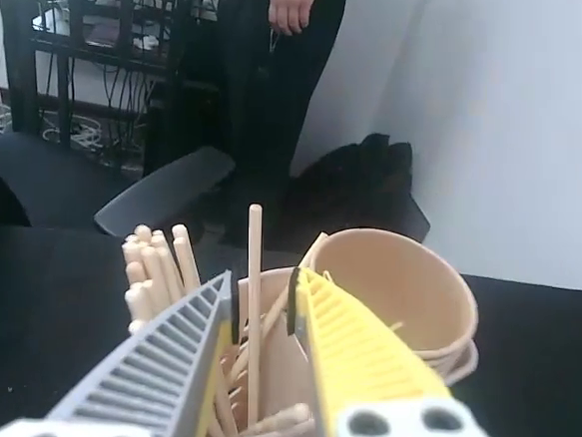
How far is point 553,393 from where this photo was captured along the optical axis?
1.429ft

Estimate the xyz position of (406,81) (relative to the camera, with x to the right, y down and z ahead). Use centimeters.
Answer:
(30.0, -35.6, 117.5)

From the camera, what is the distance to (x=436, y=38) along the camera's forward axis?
1061 millimetres

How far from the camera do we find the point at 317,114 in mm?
1265

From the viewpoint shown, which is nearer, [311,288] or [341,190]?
[311,288]

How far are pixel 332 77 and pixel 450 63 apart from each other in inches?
12.22

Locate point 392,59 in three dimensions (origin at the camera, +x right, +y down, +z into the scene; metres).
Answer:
(0.263, -0.411, 1.168)

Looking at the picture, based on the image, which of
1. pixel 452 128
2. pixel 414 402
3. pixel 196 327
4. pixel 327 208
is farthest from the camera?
pixel 327 208

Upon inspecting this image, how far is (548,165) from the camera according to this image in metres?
0.784

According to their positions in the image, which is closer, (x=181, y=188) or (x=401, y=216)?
(x=181, y=188)

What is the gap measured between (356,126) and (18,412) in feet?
3.644

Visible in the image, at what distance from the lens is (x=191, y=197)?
0.600m

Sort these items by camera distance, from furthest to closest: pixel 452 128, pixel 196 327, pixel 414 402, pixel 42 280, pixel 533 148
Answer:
pixel 452 128 → pixel 533 148 → pixel 42 280 → pixel 196 327 → pixel 414 402

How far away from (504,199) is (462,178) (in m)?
0.122

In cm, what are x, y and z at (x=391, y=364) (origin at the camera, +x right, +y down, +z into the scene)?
(2.0, 2.9, 9.3)

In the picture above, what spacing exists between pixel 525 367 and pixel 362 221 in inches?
28.21

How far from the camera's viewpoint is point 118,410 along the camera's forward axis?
7.8 centimetres

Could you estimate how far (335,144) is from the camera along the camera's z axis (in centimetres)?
130.3

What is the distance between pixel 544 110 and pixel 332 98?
0.570 metres

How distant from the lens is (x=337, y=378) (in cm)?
9.0

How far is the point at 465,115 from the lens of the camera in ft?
3.193

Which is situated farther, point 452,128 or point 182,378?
point 452,128
